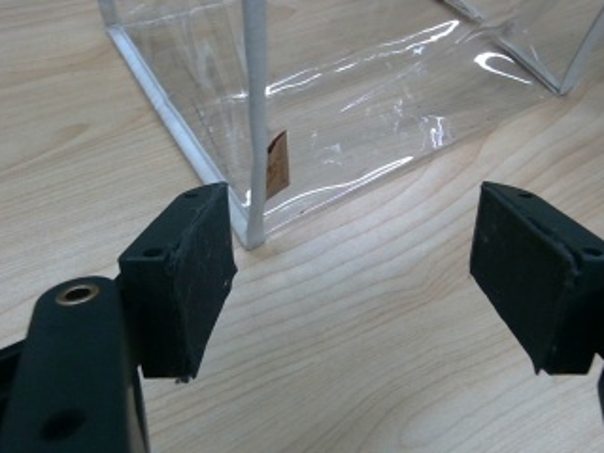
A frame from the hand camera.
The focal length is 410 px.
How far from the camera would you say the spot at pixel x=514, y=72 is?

291 millimeters

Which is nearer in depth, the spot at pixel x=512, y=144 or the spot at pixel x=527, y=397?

the spot at pixel x=527, y=397

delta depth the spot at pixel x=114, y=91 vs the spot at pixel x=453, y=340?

75 millimeters

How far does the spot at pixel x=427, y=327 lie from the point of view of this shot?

190 millimeters

